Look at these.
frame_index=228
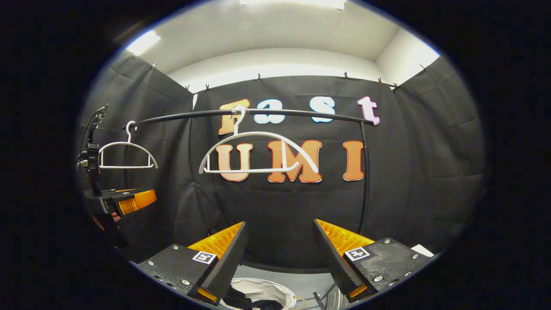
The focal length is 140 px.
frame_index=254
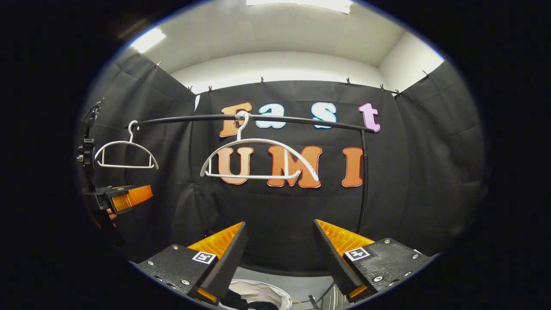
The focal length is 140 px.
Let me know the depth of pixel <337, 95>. 97.3 centimeters.
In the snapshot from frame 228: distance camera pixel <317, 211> 85.9 centimeters.
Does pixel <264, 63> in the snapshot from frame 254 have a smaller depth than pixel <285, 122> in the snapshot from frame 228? No.
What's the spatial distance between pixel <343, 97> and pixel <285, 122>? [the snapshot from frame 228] 54.4 centimeters.
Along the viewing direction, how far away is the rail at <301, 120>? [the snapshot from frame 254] 40.3 centimeters.
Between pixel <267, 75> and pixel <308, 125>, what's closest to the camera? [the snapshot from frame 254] Pixel <308, 125>.
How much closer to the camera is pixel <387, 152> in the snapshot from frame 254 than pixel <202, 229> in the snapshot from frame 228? 14.5 centimeters.
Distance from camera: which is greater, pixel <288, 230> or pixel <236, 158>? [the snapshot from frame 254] Pixel <236, 158>.
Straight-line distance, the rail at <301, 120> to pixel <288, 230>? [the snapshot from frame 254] 87.5 centimeters.
